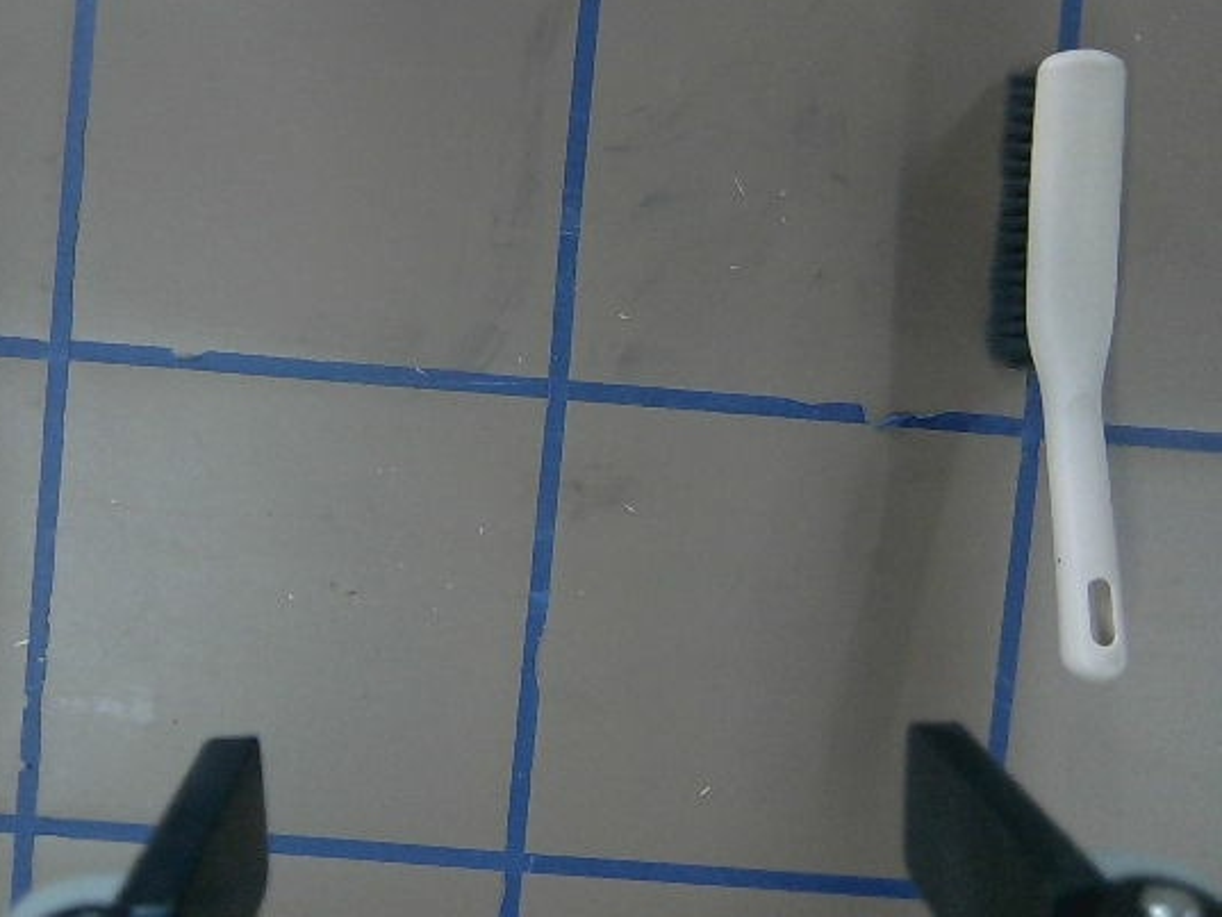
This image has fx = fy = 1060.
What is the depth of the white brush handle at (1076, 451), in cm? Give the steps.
Actual size: about 26.9 cm
Edges: (1076, 51), (1076, 672)
Size in pixels = 672 - 51 = 621 px
Distance = focal length * actual size / size in pixels = 1060 * 26.9 / 621 = 45.9 cm
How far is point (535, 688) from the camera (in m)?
0.525
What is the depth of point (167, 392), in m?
0.515
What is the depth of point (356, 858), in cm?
52.8
